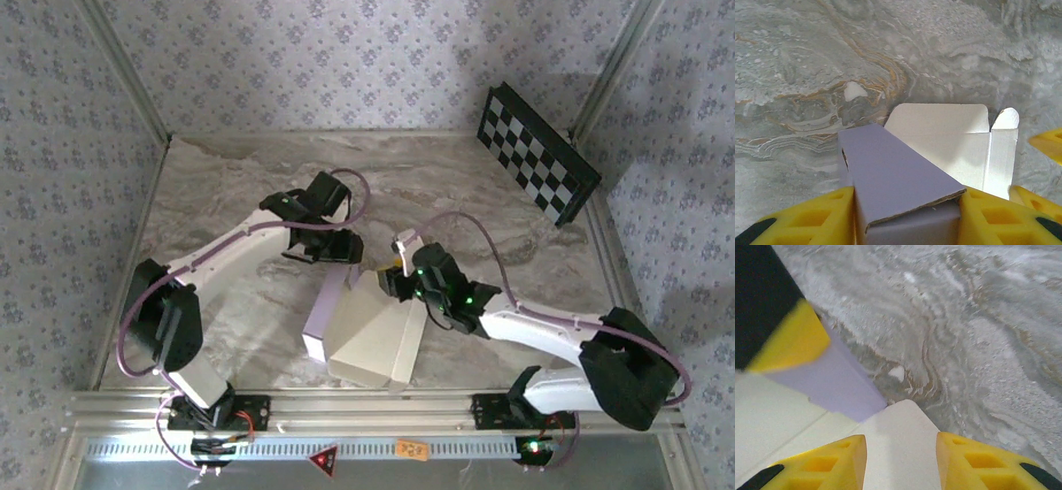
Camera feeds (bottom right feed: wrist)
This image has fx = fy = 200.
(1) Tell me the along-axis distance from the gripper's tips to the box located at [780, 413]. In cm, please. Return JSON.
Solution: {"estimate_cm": 12.9}
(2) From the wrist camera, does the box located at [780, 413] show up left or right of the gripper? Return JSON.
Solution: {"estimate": "left"}
